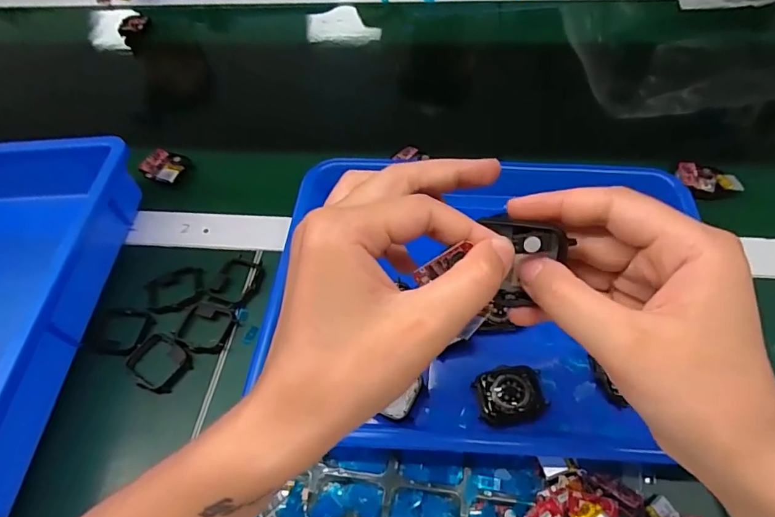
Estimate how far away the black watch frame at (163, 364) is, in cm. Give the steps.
Edge pixels: (179, 341), (138, 387)
Physical span ≈ 4.8 cm
Span in pixels = √((179 − 138)² + (387 − 341)²) = 62 px
Focal length ≈ 480 px
Distance = focal length × physical span / span in pixels = 480 × 4.8 / 62 = 37.2 cm
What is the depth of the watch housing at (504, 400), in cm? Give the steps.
Edge pixels: (477, 403), (541, 387)
Physical span ≈ 4.4 cm
Span in pixels = √((541 − 477)² + (403 − 387)²) = 66 px
Distance = focal length × physical span / span in pixels = 480 × 4.4 / 66 = 32.0 cm
